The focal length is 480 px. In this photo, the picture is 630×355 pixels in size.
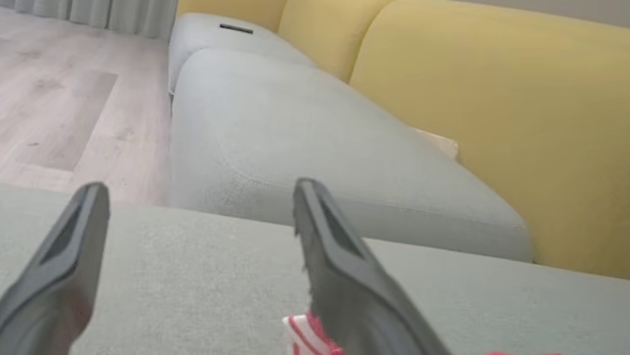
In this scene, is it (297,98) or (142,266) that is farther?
(297,98)

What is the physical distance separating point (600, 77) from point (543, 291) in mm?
507

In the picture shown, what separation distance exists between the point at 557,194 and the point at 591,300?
382mm

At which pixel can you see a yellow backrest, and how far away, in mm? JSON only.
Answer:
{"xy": [559, 105], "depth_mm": 960}

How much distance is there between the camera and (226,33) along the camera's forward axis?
1.934 metres

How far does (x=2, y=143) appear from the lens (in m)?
1.231

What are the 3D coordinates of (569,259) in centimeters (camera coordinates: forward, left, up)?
(89.3, -40.6, -13.2)

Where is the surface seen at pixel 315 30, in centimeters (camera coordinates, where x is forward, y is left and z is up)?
(221.4, 0.1, 67.0)

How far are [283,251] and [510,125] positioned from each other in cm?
73.7

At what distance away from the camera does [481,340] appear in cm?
41.6

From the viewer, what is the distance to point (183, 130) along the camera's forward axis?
3.505 feet

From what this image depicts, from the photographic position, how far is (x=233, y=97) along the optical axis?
1037mm

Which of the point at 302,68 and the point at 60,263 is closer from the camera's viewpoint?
the point at 60,263

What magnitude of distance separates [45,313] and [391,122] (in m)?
1.169

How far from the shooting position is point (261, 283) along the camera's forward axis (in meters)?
0.392

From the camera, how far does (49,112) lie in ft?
5.063

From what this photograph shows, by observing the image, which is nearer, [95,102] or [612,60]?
[612,60]

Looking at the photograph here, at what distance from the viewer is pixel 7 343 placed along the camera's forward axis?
2.36 inches
